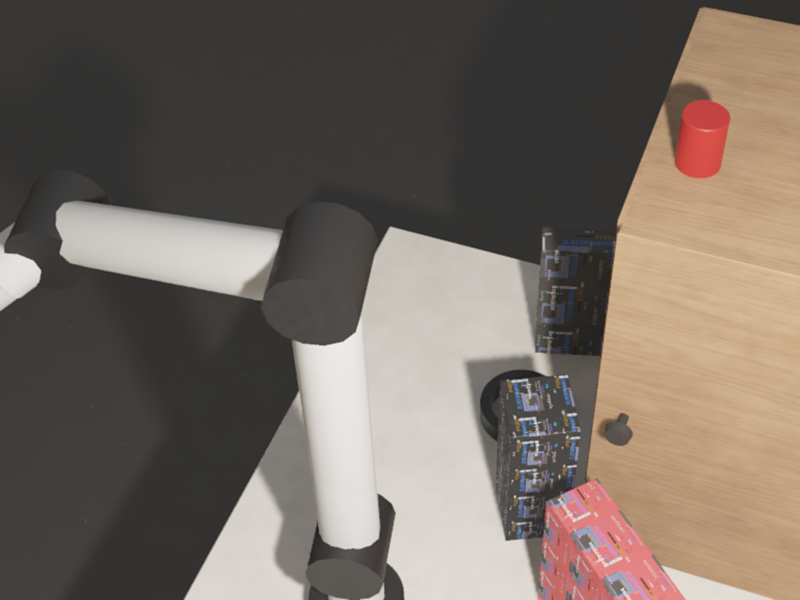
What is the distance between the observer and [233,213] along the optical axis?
9.736 ft

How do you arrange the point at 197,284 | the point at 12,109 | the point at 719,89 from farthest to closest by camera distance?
the point at 12,109
the point at 719,89
the point at 197,284

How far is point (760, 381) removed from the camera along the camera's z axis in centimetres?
123.8

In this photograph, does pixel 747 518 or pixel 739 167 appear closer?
pixel 739 167

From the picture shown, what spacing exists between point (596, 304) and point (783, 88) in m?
0.42

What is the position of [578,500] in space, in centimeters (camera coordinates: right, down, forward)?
(17.5, 19.6, 134.2)

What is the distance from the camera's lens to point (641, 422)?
4.402 feet

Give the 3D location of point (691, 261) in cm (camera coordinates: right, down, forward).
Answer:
(24.7, -3.3, 116.3)

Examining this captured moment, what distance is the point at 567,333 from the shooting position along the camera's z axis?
168.5cm

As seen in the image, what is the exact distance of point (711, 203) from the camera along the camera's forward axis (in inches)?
46.90

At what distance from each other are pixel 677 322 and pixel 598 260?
369 mm

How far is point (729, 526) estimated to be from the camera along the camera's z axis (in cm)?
141.1

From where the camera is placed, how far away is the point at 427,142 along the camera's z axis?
3105mm

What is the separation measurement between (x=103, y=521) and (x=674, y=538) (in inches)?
50.88

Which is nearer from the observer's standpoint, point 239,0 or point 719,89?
point 719,89

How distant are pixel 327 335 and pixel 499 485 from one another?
52.7 cm

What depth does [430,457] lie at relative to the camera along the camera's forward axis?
1.62 metres
